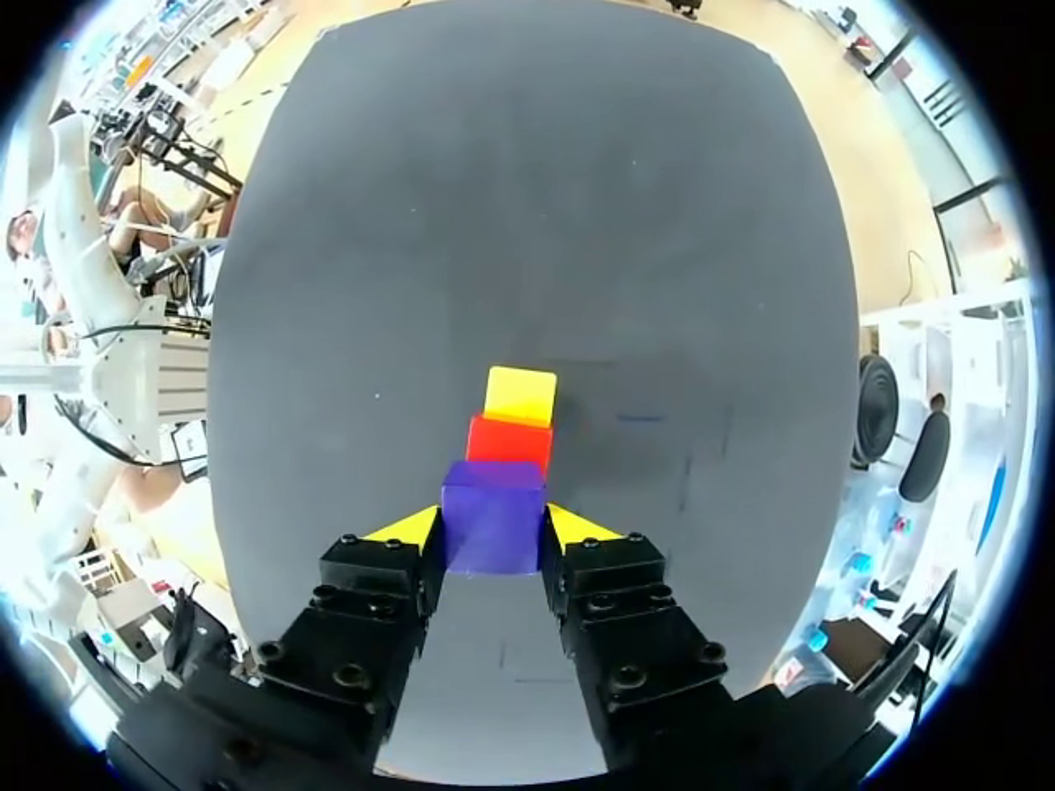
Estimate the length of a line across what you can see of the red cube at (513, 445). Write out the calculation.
Real size ~ 3.1 cm
Opposite edges: (469, 438), (549, 451)
Size in the image = sqrt((549 - 469)**2 + (451 - 438)**2) = 81 px
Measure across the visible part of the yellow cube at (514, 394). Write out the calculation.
Real size ~ 3.0 cm
Opposite edges: (487, 391), (554, 400)
Size in the image = sqrt((554 - 487)**2 + (400 - 391)**2) = 68 px
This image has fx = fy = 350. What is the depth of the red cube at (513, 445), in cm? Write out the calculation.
Depth = focal length * real size / size in the image = 350 * 3.1 / 81 = 13.4 cm
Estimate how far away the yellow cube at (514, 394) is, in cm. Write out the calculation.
Depth = focal length * real size / size in the image = 350 * 3.0 / 68 = 15.4 cm
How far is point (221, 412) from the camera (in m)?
0.271
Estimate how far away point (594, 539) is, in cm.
7.9
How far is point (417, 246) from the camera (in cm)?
24.9
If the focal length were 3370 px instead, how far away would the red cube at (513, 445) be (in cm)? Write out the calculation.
Depth = focal length * real size / size in the image = 3370 * 3.1 / 81 = 129.0 cm
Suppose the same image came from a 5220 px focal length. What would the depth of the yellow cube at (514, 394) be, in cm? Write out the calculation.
Depth = focal length * real size / size in the image = 5220 * 3.0 / 68 = 230.3 cm
